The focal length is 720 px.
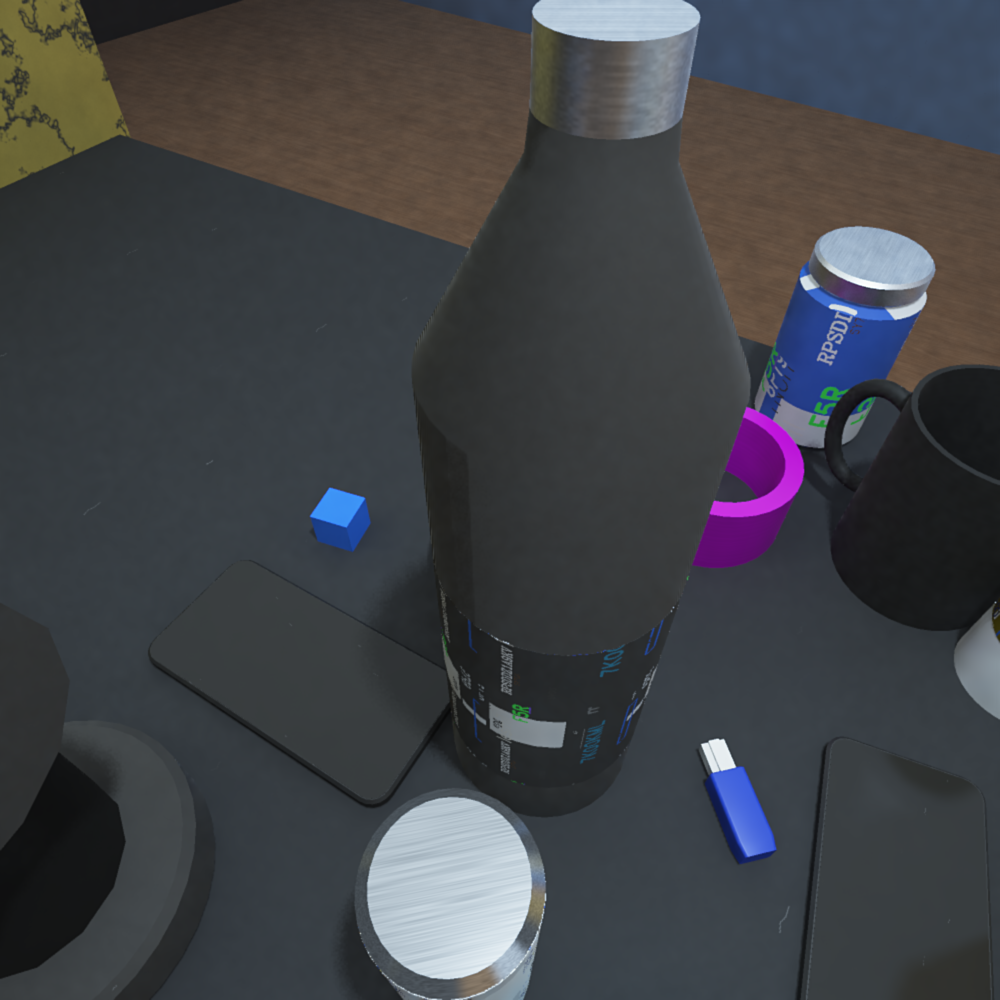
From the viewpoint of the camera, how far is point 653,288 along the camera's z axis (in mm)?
147

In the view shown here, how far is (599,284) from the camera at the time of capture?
14.5 centimetres

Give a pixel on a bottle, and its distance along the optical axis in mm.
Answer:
(576,412), 155 mm

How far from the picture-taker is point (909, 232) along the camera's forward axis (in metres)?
2.086

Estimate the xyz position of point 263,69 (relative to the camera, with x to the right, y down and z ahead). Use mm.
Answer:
(-956, -1740, 2915)

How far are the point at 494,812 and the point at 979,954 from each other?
23.5 centimetres

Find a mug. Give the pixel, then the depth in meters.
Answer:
[924, 500], 0.351 meters

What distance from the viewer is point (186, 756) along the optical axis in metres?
0.356

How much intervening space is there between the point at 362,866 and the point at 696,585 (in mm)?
273

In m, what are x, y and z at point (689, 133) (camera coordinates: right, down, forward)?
(0.663, -1.281, 2.522)

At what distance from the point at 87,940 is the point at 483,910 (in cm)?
18.2

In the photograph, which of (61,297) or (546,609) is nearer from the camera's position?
(546,609)

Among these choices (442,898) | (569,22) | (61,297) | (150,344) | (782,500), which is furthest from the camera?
(61,297)

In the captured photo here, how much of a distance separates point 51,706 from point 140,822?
12.6 cm

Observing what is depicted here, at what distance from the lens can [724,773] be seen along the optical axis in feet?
1.104

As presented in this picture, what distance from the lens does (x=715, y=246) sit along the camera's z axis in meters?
2.035

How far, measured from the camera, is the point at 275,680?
0.373 metres

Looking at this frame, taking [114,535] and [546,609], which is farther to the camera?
[114,535]

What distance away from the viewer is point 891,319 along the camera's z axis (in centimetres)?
41.0
